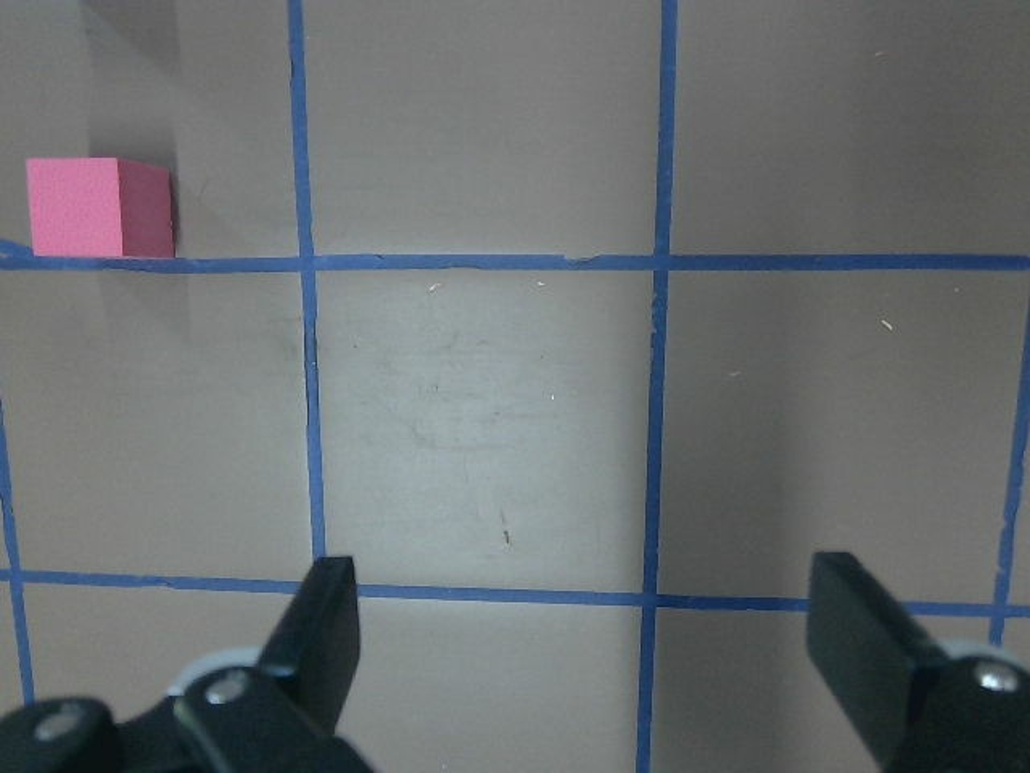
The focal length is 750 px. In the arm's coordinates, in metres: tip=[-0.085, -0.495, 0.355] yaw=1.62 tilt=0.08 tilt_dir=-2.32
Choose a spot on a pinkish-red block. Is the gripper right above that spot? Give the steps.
Pinkish-red block: at (94, 208)
Where the gripper would land: (587, 362)
Error right in the image ≈ -0.302 m
Error up in the image ≈ 0.105 m
Image right, in the arm's axes = (cos(yaw), sin(yaw)) = (cos(1.62), sin(1.62)) = (-0.049, 0.999)
Image up, in the arm's axes = (-sin(yaw), cos(yaw)) = (-0.999, -0.049)
Move = error right × image right + error up × image up = -0.302 × (-0.049, 0.999) + 0.105 × (-0.999, -0.049) = (-0.090, -0.307) m
Goal = tip + move = (-0.085, -0.495) + (-0.090, -0.307) = (-0.175, -0.802) m
Distance to move = √((-0.090)² + (-0.307)²) = 0.320 m
Lined up (within 0.02 m)? 0.320 ≥ 0.02, so no
